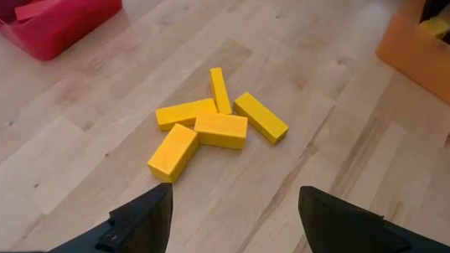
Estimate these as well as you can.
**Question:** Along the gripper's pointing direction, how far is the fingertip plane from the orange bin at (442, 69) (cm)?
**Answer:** 27.4 cm

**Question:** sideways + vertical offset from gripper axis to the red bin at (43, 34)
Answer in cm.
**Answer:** left 23.8 cm and up 8.3 cm

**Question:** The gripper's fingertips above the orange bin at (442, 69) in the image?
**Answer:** no

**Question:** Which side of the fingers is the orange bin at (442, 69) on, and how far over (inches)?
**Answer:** right 11.5 in

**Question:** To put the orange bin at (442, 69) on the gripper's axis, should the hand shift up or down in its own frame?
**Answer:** up

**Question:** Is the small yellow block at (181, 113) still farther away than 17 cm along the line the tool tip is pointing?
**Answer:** yes

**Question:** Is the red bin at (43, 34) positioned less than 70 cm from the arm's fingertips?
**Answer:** yes

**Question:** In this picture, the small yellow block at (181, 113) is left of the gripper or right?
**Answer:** left

